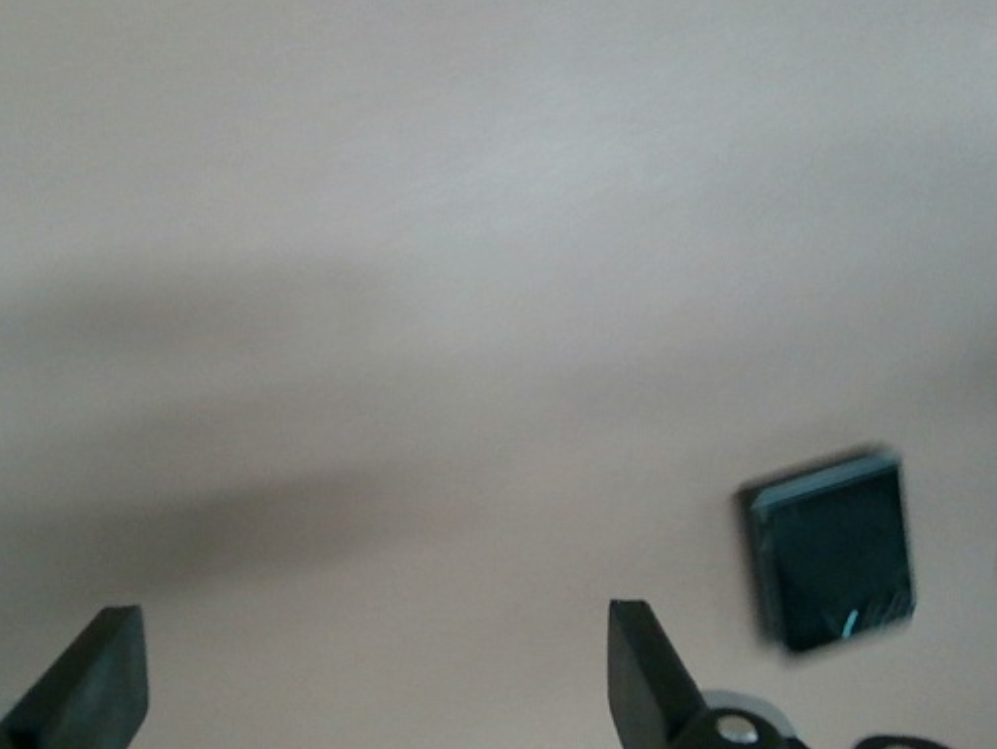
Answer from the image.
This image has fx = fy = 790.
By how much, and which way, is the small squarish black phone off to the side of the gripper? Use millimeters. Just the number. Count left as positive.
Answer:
-187
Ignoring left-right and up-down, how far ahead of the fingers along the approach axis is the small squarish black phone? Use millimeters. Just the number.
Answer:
178
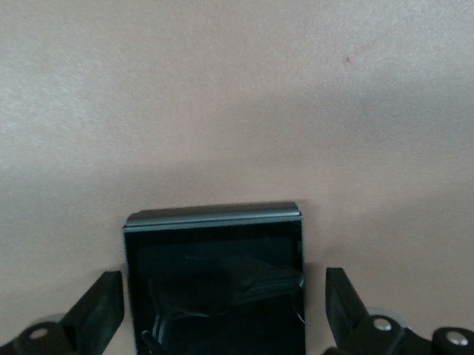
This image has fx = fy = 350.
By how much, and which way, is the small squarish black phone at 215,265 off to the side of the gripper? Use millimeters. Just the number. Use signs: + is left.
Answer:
+3
